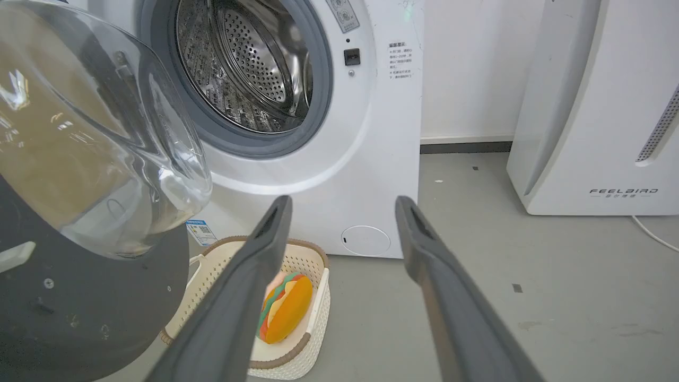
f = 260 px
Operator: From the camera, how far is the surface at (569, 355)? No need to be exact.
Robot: 44 cm
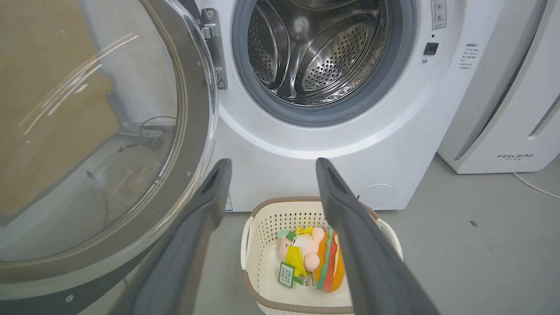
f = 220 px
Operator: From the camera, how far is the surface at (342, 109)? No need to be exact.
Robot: 48 cm
